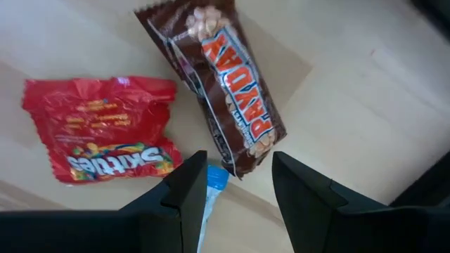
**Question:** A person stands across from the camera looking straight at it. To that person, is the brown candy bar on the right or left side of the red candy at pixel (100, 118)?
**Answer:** left

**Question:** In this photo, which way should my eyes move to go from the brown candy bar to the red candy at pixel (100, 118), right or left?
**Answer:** left

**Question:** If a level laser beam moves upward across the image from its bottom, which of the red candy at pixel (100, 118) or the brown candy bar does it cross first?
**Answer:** the red candy

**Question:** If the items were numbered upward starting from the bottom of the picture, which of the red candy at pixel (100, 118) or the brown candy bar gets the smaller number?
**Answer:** the red candy

